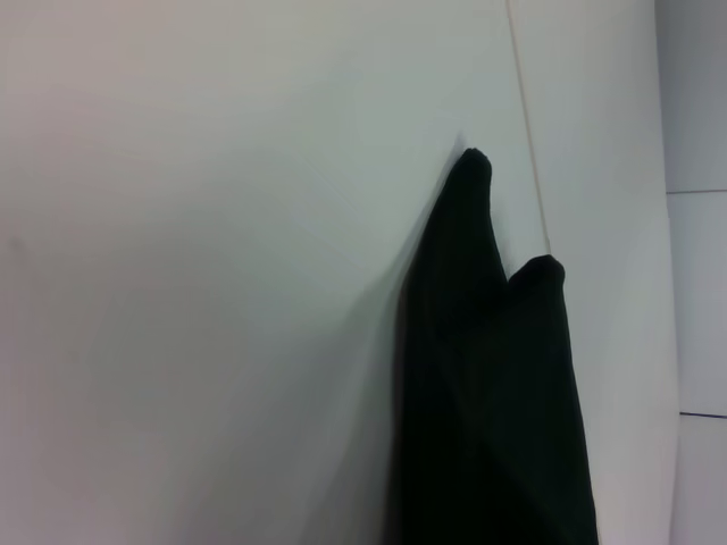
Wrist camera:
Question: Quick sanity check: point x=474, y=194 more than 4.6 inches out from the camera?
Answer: yes

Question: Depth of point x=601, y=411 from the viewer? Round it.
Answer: around 0.51 meters

